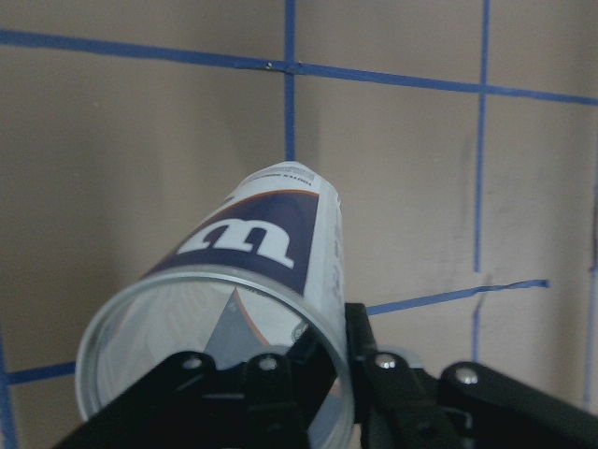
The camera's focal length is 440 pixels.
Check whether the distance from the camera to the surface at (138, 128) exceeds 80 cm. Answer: No
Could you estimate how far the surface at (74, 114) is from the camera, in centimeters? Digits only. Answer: 31.5
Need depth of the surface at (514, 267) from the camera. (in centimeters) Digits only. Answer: 55.9
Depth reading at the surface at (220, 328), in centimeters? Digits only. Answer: 22.6
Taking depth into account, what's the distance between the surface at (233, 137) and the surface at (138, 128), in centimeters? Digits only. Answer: 7.5
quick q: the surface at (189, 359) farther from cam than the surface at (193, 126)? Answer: No
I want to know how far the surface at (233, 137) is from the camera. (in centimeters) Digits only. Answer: 37.1
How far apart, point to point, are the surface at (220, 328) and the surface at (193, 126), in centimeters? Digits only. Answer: 19.0
